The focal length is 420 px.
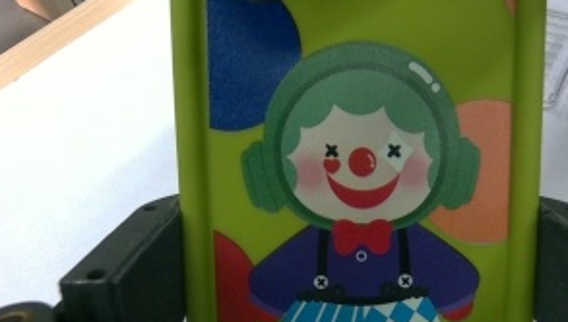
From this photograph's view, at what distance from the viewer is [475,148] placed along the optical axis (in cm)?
7.6

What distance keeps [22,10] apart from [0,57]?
5.953ft

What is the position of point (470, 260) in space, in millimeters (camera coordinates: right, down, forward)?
(36, 19, 78)

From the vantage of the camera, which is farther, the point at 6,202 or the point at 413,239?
the point at 6,202

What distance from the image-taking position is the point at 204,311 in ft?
0.27

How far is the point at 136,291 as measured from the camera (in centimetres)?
6.7

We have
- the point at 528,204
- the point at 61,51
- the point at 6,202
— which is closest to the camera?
the point at 528,204

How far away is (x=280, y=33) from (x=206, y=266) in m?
0.05

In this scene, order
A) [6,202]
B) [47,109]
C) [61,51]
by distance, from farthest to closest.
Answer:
[61,51] → [47,109] → [6,202]

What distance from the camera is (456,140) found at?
0.251 ft

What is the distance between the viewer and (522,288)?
7.7cm

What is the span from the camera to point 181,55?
7.9cm

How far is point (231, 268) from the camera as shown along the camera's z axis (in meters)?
0.08

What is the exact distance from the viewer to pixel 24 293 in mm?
230

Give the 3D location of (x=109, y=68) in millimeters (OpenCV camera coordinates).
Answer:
(-136, -72, 349)

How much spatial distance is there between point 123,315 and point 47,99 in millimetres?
322

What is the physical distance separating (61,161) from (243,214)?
0.25 m

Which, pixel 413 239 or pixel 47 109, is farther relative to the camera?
pixel 47 109

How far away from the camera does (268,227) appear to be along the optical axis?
8.0cm

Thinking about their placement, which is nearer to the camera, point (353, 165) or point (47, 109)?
point (353, 165)

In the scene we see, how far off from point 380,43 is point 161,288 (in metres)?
0.06

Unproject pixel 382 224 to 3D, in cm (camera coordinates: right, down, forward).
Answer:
(1.9, 1.2, 7.9)

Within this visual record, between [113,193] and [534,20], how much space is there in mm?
245
